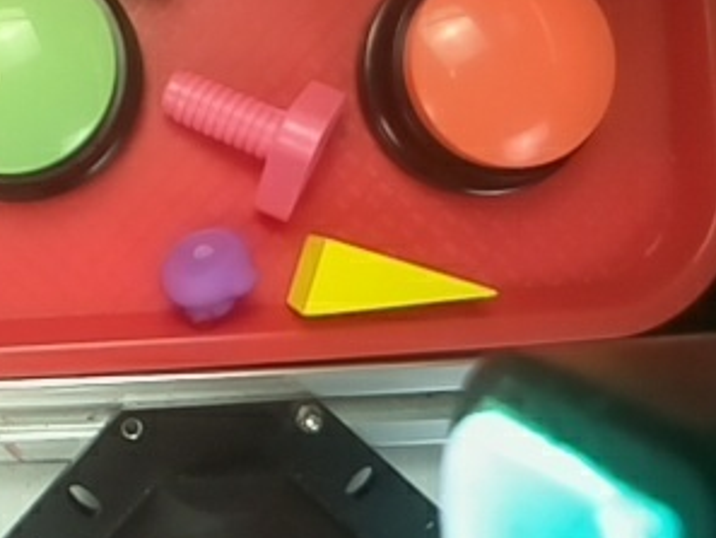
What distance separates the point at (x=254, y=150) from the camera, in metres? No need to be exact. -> About 0.26 metres
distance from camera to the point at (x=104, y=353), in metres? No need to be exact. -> About 0.26 metres
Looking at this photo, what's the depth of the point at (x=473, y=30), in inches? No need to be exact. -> About 10 inches
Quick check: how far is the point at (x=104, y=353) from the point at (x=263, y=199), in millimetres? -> About 75 millimetres
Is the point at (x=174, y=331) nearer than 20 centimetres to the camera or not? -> No
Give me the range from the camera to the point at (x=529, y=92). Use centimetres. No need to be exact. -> About 27 centimetres
